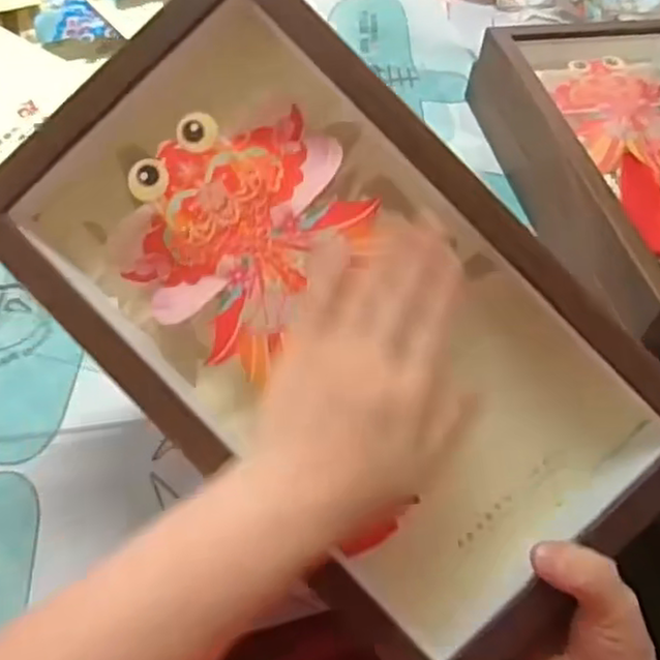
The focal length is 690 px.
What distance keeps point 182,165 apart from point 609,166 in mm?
405

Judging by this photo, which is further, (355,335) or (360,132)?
(360,132)

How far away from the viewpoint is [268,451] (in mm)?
314

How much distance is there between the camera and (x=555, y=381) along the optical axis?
0.39m

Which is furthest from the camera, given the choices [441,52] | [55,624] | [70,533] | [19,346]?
[441,52]

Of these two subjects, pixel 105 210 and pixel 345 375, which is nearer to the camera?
pixel 345 375

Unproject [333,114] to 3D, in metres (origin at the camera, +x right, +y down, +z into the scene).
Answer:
(0.002, -0.119, 0.372)

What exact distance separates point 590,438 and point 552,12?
2.185 feet

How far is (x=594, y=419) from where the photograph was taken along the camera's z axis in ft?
1.26

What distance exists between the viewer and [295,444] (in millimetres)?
314

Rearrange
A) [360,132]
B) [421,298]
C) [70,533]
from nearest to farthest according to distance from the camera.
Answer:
[421,298]
[360,132]
[70,533]

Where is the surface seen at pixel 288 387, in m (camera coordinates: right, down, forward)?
(-0.019, 0.026, 0.322)

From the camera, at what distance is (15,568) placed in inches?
17.16

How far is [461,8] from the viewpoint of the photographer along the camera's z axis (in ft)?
2.79

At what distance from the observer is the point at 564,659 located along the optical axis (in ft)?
1.20

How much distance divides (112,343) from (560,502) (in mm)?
252

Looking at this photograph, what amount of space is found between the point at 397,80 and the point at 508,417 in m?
0.51

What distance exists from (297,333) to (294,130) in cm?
11.3

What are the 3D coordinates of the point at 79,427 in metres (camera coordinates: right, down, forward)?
(-0.176, 0.067, 0.490)

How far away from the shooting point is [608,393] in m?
0.38

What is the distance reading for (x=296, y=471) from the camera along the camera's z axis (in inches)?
12.28

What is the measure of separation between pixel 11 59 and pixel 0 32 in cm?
3.9
